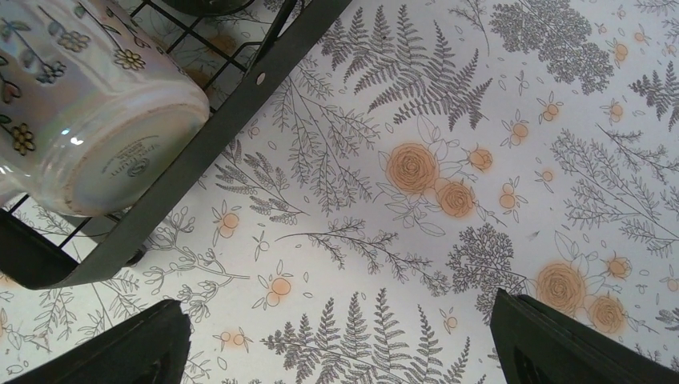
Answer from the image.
(1) Suppose a robot must pull the dish rack at 36,263, not push it, so it lines up with the image centre. Which side of the dish rack at 36,263 should the gripper hold, right or left?
Solution: right
(2) Would tapping the cream ceramic mug at 105,107 from the right move it closer to the middle of the image?
Solution: no
